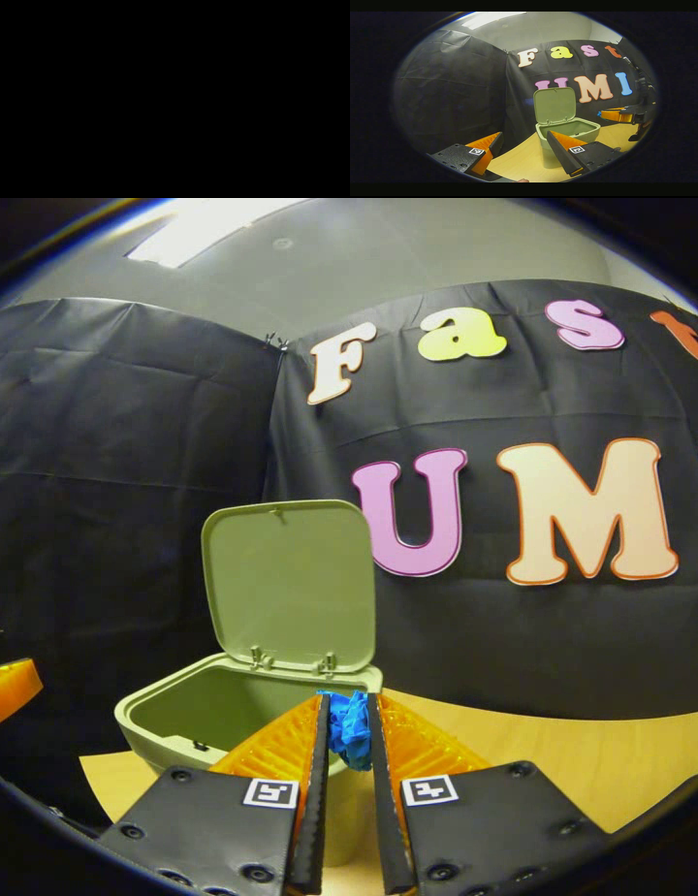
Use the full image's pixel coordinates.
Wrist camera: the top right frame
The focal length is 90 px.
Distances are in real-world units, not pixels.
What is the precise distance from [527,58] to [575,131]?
99.0 centimetres

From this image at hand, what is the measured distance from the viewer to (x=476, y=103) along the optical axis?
1.897 feet

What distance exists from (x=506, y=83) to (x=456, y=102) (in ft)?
2.16

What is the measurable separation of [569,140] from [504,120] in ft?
2.79

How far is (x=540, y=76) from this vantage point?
842 mm

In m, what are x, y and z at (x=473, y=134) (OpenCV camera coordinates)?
(-0.360, 0.292, 0.497)

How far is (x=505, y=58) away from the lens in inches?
43.67

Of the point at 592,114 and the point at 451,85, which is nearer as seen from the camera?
the point at 451,85

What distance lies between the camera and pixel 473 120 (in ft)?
1.74

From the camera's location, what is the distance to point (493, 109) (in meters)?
0.75

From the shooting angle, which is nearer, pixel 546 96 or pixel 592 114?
pixel 546 96

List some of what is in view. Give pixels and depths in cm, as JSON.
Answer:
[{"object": "bin", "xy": [569, 131], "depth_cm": 36.1}]

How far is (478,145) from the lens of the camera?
0.09 metres

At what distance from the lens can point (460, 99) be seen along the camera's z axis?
460mm

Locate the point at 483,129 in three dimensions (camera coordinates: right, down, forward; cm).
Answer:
(-31.3, 28.3, 59.7)

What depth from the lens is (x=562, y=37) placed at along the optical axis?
0.82 meters

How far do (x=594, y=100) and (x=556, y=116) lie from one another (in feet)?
1.70

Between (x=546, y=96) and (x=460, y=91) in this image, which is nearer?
(x=546, y=96)
